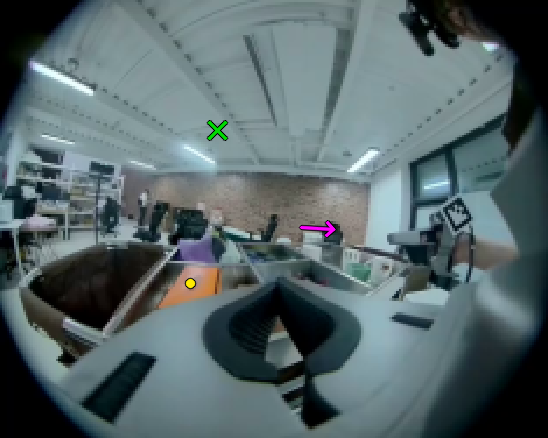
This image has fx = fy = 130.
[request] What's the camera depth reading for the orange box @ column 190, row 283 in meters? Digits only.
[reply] 0.18
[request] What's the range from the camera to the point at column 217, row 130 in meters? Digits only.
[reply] 2.34
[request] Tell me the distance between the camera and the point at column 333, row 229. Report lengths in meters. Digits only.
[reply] 2.47
